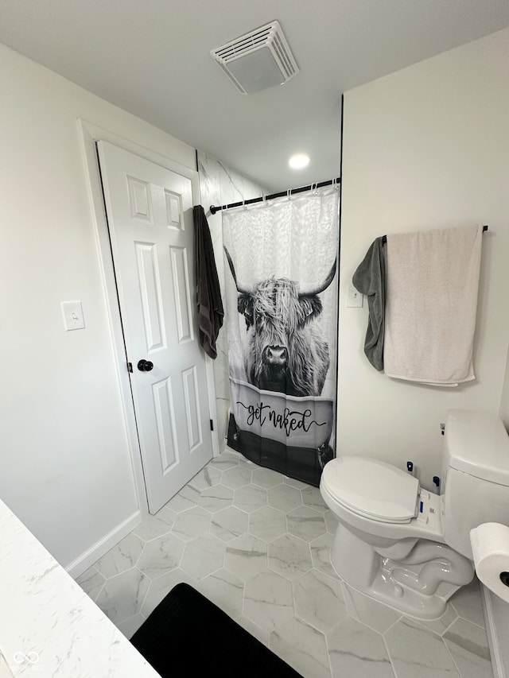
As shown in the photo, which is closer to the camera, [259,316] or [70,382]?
[70,382]

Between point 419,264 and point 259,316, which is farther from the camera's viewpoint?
point 259,316

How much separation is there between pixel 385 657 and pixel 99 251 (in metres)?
2.04

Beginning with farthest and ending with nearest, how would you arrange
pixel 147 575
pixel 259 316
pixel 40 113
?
pixel 259 316 → pixel 147 575 → pixel 40 113

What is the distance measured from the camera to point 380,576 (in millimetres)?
1272

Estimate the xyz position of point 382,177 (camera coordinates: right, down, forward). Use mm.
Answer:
(604, -759, 1325)

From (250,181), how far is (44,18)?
5.33 feet

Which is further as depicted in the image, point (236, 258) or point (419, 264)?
point (236, 258)

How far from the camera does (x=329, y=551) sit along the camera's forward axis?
144 cm

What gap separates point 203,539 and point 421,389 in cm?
139

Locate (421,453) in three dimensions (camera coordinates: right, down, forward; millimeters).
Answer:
(850, 581, 1431)

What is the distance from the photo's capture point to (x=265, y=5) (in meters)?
0.91

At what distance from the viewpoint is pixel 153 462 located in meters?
1.68

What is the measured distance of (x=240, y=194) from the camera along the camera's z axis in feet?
7.44

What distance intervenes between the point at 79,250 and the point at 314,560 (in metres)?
1.87

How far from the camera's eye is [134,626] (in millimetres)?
1155

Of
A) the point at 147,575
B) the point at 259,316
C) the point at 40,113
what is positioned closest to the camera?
the point at 40,113

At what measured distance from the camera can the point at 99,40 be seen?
1021 millimetres

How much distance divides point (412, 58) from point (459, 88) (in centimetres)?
23

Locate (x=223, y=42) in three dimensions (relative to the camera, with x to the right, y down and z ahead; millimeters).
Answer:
(-113, -1100, 1045)

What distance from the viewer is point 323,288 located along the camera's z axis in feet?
5.32

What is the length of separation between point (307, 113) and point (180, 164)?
0.78 metres

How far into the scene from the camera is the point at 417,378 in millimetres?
1327
